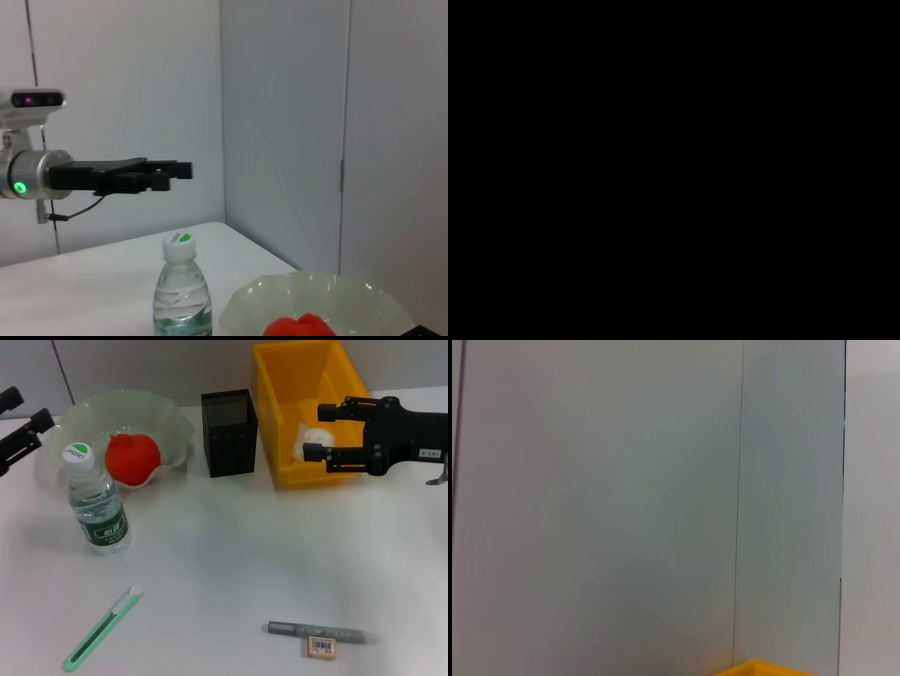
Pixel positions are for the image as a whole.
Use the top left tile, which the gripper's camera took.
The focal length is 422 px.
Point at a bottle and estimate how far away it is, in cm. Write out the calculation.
Location: (182, 295)
Endpoints: (156, 283), (207, 283)
Size in the image = 207 - 156 = 51 px
Real size ≈ 5.0 cm
Depth = focal length × real size / size in the image = 422 × 5.0 / 51 = 41.4 cm
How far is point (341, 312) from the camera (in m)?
0.56
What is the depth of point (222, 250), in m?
0.81
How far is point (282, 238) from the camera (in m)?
0.77
